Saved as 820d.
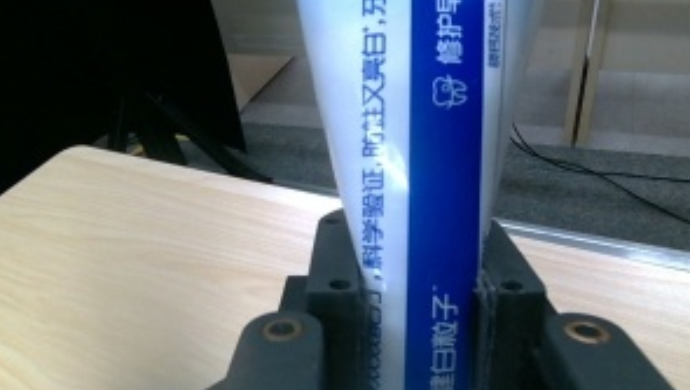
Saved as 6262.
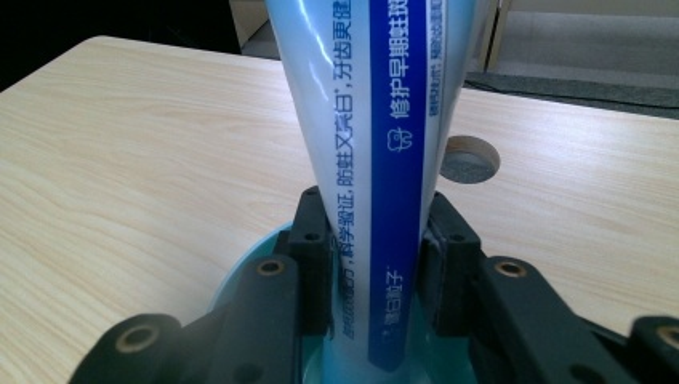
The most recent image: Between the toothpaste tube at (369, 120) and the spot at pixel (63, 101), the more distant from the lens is the spot at pixel (63, 101).
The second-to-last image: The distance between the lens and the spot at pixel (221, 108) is 61.2 inches.
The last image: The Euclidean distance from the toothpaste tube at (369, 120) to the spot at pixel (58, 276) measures 11.1 inches.
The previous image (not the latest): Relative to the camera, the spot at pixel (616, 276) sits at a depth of 13.1 inches.
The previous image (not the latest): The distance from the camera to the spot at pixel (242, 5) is 67.2 inches.
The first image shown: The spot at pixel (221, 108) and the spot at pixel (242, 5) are 15.5 inches apart.
